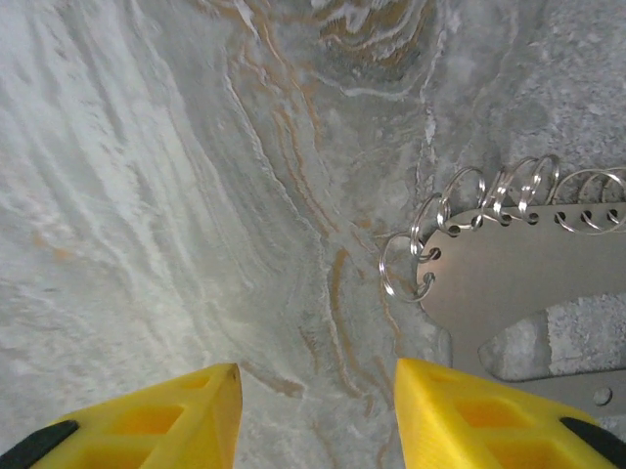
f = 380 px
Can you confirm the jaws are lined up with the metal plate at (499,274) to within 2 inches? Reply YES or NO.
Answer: NO
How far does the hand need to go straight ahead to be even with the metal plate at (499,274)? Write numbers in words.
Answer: two inches
